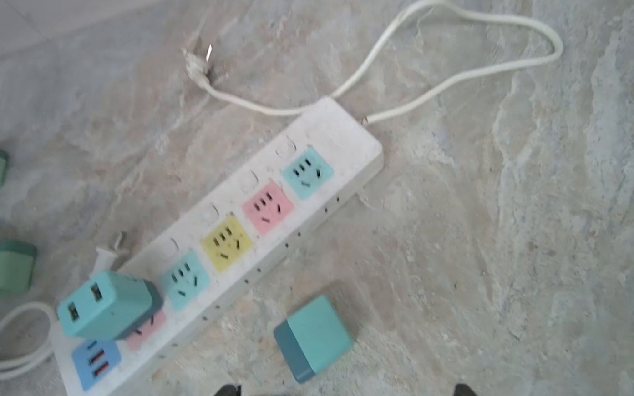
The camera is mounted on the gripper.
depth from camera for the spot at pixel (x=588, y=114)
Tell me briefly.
The spot at pixel (x=588, y=114) sits 25.9 centimetres from the camera.
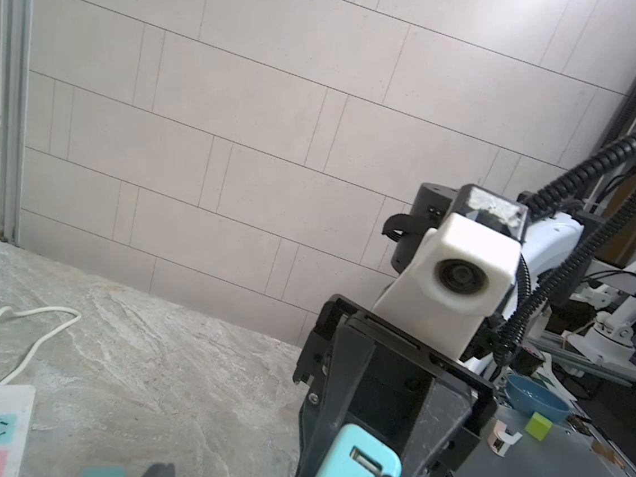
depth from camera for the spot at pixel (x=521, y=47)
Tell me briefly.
The spot at pixel (x=521, y=47) sits 65.0 centimetres from the camera.
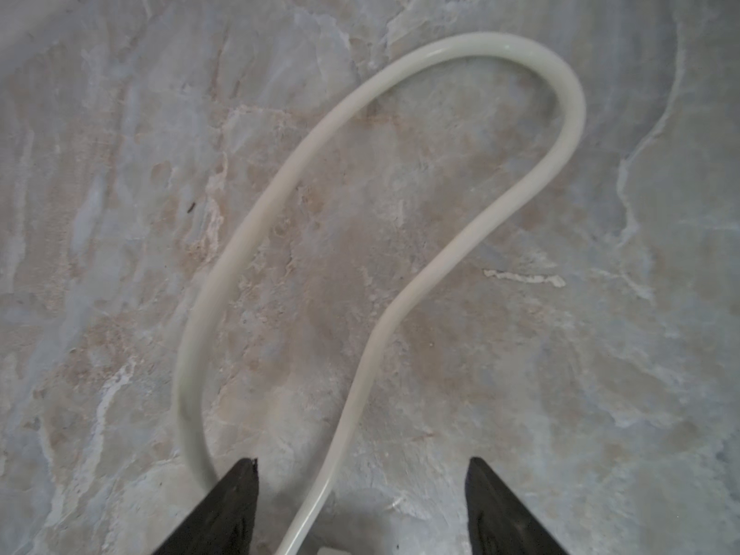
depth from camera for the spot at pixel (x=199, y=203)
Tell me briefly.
The spot at pixel (x=199, y=203) sits 14.9 centimetres from the camera.
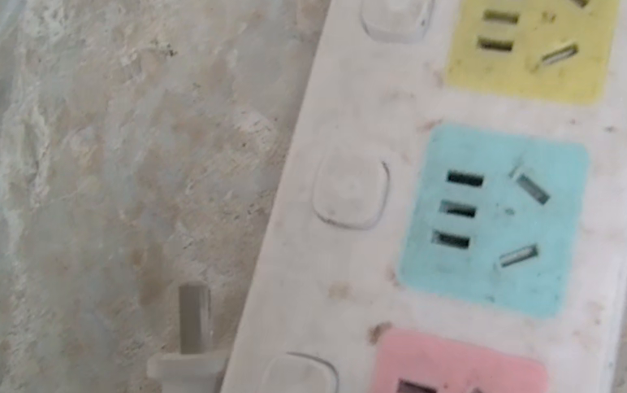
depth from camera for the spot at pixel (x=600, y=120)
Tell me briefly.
The spot at pixel (x=600, y=120) sits 10.8 centimetres from the camera.
